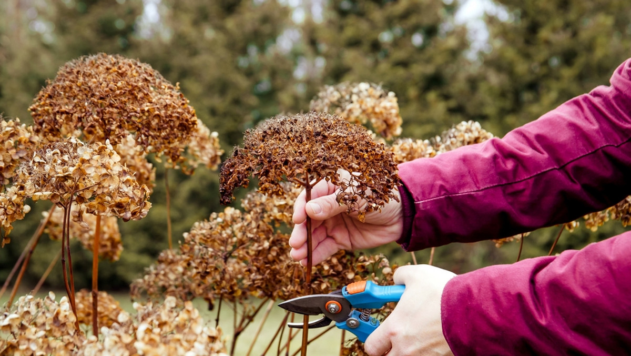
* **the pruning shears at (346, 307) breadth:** 6.8cm
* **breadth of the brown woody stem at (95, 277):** 0.6cm
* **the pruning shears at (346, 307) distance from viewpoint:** 94.1cm
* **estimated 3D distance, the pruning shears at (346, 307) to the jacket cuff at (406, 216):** 18.3cm
